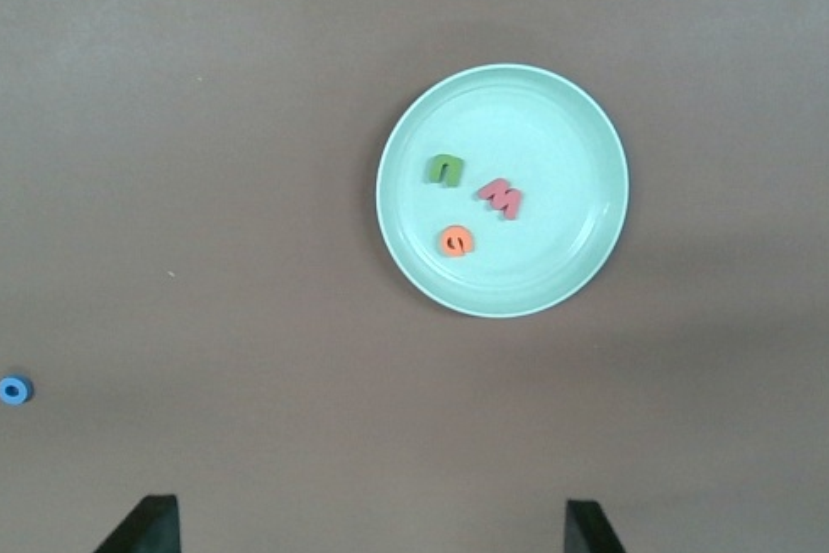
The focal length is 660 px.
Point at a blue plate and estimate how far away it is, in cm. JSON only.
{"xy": [521, 124], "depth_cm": 51.8}
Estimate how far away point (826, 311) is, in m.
0.570
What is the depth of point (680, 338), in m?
0.572
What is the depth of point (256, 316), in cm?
55.7
